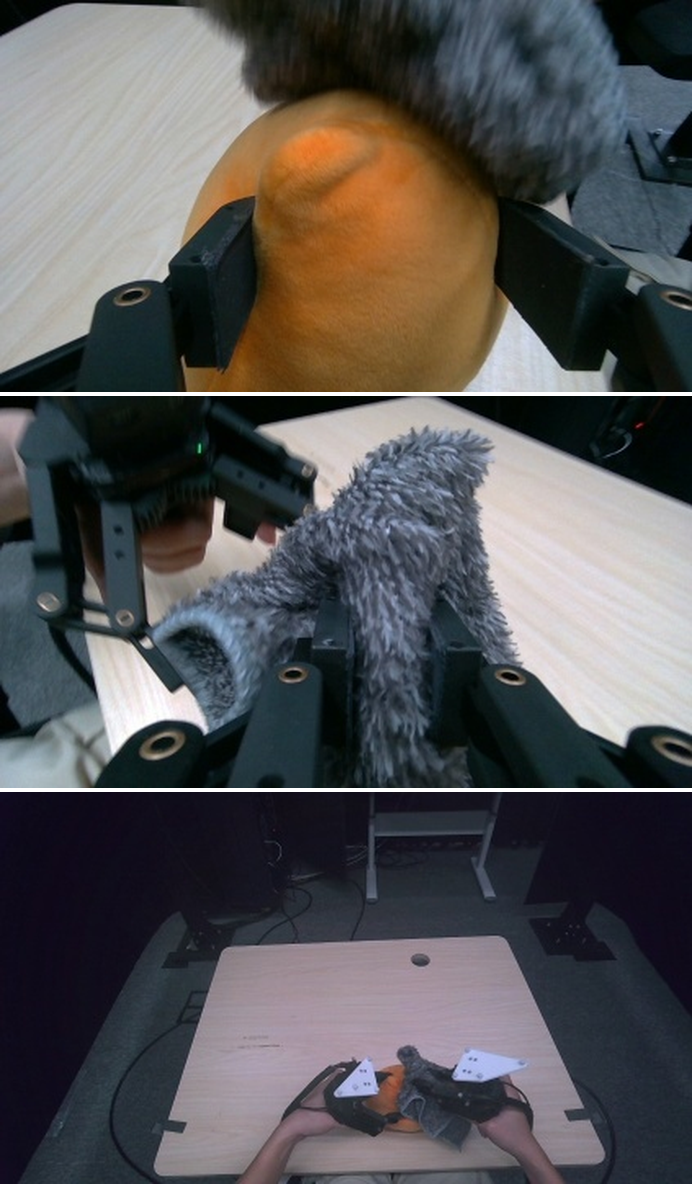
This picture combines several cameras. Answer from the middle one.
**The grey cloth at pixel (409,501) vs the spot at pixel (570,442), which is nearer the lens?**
the grey cloth at pixel (409,501)

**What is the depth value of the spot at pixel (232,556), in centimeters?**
about 31.8 cm

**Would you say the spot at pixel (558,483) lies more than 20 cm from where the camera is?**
yes

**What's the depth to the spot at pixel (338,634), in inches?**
about 3.0 in

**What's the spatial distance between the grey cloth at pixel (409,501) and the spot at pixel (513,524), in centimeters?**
about 33.5 cm

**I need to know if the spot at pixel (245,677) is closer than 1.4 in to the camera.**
no

